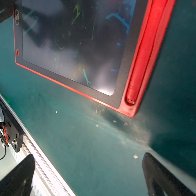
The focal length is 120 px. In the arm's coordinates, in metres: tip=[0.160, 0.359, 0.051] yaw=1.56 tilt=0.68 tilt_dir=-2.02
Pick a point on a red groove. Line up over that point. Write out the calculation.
Red groove: at (159, 33)
Where the gripper would land: (113, 140)
Error right in the picture ≈ 0.033 m
Error up in the picture ≈ 0.094 m
Picture right, in the arm's axes = (cos(yaw), sin(yaw)) = (cos(1.56), sin(1.56)) = (0.011, 1.000)
Picture up, in the arm's axes = (-sin(yaw), cos(yaw)) = (-1.000, 0.011)
Move = error right × picture right + error up × picture up = 0.033 × (0.011, 1.000) + 0.094 × (-1.000, 0.011) = (-0.094, 0.034) m
Goal = tip + move = (0.160, 0.359) + (-0.094, 0.034) = (0.066, 0.393) m
Length of the move = √((-0.094)² + 0.034²) = 0.100 m
Lined up already (within 0.02 m)? 0.100 ≥ 0.02, so no
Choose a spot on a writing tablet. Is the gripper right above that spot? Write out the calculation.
Writing tablet: at (72, 43)
Where the gripper would land: (113, 140)
Error right in the picture ≈ -0.054 m
Error up in the picture ≈ 0.097 m
Picture right, in the arm's axes = (cos(yaw), sin(yaw)) = (cos(1.56), sin(1.56)) = (0.011, 1.000)
Picture up, in the arm's axes = (-sin(yaw), cos(yaw)) = (-1.000, 0.011)
Move = error right × picture right + error up × picture up = -0.054 × (0.011, 1.000) + 0.097 × (-1.000, 0.011) = (-0.098, -0.053) m
Goal = tip + move = (0.160, 0.359) + (-0.098, -0.053) = (0.062, 0.306) m
Length of the move = √((-0.098)² + (-0.053)²) = 0.111 m
Lined up (within 0.02 m)? 0.111 ≥ 0.02, so no
